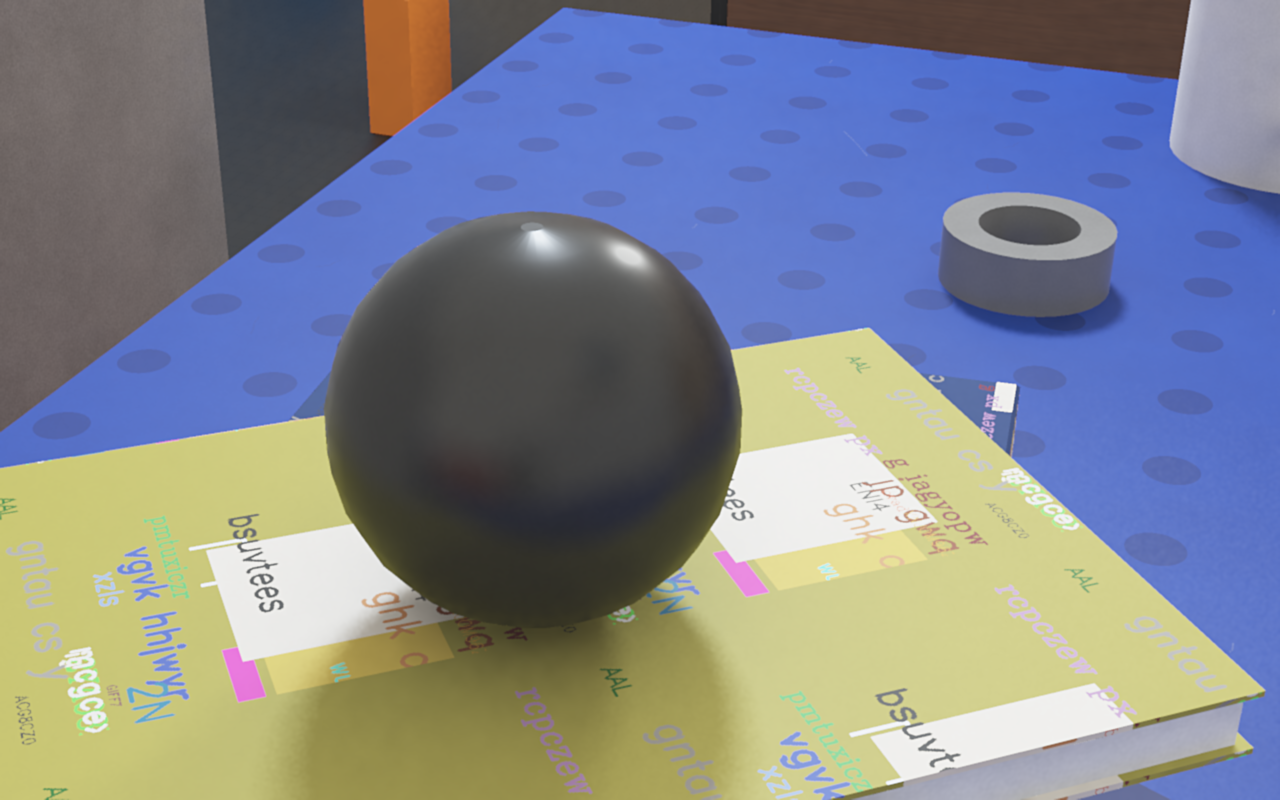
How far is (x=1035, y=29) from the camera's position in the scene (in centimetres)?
110.6

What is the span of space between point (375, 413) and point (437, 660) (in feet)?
0.13

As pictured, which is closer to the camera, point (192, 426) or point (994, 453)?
point (994, 453)

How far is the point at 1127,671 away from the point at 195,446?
0.15 meters

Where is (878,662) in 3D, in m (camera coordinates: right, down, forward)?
(0.033, 0.036, 0.260)

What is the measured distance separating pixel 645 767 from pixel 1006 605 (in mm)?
64

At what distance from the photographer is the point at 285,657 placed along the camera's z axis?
10.22 inches

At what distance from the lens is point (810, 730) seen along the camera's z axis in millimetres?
247

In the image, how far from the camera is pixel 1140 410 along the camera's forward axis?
0.53 meters

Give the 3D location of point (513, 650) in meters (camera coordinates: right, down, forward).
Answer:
(-0.017, 0.034, 0.262)

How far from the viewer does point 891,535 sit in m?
0.29

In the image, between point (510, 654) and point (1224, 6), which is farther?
point (1224, 6)

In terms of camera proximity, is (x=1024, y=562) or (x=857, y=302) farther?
(x=857, y=302)

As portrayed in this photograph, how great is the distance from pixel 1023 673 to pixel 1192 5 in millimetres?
490

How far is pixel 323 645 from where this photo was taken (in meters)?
0.26

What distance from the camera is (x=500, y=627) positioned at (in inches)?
10.49

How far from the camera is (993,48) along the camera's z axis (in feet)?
3.67
